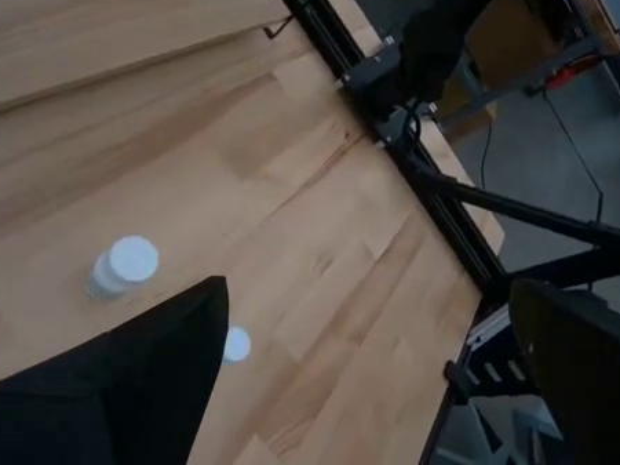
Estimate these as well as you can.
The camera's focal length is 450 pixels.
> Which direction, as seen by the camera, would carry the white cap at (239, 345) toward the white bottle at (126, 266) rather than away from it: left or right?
Left.
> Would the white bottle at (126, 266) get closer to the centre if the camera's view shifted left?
Yes.
